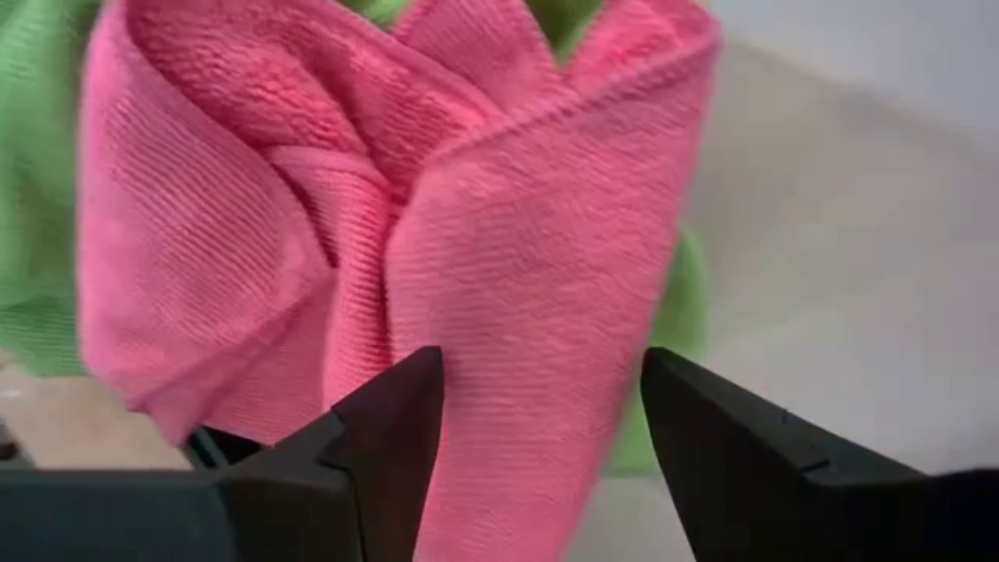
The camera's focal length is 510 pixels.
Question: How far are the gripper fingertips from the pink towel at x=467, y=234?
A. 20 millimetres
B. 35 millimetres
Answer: B

